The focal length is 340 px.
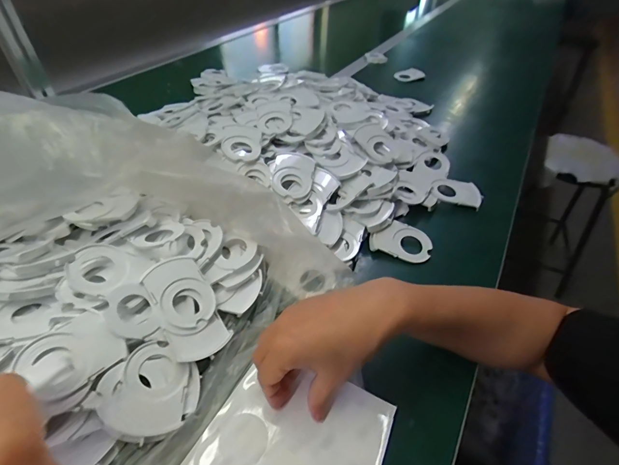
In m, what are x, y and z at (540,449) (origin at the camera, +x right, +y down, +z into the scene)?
(0.546, 0.513, 0.815)

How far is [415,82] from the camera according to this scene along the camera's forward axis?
87.6cm

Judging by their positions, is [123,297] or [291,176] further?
[291,176]

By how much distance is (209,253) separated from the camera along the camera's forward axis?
0.386 meters

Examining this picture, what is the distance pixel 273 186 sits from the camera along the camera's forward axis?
45.5 centimetres

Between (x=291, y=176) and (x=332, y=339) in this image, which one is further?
(x=291, y=176)

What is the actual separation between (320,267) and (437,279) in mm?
176

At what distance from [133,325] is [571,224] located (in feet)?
5.557

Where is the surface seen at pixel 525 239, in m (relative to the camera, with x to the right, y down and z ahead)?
(0.984, 0.030, 1.572)

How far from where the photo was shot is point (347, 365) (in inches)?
10.30

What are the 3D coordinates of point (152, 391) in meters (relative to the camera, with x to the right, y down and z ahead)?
(-0.135, 0.137, 0.297)

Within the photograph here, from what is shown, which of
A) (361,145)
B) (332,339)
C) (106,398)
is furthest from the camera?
(361,145)

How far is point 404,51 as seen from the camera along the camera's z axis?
130.0 centimetres

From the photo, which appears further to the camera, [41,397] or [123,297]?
[123,297]

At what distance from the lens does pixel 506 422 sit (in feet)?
3.176

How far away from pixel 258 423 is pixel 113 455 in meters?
0.117

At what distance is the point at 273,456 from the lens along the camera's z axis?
0.285 meters

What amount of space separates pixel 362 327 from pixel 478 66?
1259 millimetres

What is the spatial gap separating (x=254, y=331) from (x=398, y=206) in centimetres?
27.4

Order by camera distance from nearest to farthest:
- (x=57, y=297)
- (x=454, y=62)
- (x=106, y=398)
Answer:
1. (x=106, y=398)
2. (x=57, y=297)
3. (x=454, y=62)

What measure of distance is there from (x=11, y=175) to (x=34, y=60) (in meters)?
0.532

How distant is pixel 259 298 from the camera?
37.5 centimetres

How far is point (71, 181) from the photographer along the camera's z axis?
0.323m
